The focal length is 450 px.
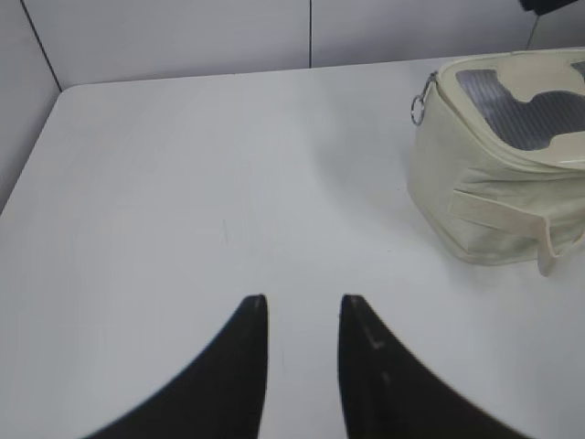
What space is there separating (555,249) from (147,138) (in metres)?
0.491

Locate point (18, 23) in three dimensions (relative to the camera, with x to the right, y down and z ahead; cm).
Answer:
(-36.2, -24.0, 59.9)

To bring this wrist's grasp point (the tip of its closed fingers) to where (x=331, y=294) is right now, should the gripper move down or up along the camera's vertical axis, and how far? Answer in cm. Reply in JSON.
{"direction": "down", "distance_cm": 5.0}

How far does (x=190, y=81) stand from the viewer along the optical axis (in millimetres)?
698

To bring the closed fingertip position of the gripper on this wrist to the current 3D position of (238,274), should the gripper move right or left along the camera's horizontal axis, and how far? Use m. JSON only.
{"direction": "left", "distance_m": 0.056}

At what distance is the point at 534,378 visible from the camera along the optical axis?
36.5cm

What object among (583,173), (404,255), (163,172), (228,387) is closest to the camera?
(228,387)

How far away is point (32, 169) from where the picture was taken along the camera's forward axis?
559 millimetres

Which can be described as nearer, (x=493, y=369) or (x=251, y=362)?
(x=251, y=362)

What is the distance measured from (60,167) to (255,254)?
0.286 meters

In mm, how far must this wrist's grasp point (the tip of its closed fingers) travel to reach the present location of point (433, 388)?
49

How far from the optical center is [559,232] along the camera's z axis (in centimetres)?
41.5

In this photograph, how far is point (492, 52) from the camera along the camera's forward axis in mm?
765

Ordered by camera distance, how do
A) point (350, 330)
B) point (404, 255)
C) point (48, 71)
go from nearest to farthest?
1. point (350, 330)
2. point (404, 255)
3. point (48, 71)

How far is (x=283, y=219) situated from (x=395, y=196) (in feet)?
0.430

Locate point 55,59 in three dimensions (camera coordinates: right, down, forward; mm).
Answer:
(-352, -214, 672)

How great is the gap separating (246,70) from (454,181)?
436 millimetres

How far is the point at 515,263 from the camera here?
1.456 feet

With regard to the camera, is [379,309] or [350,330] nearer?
[350,330]

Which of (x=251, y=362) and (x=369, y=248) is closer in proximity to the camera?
(x=251, y=362)

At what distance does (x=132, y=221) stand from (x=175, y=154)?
0.387ft

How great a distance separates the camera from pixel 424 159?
45.9 centimetres

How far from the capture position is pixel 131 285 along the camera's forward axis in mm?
435

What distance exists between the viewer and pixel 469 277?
434 mm

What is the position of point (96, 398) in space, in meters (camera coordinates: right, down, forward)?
(-0.156, 0.154, 0.361)

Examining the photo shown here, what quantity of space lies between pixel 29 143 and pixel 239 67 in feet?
1.057

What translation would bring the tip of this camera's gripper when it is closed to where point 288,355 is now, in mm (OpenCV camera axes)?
(-6, 92, 262)
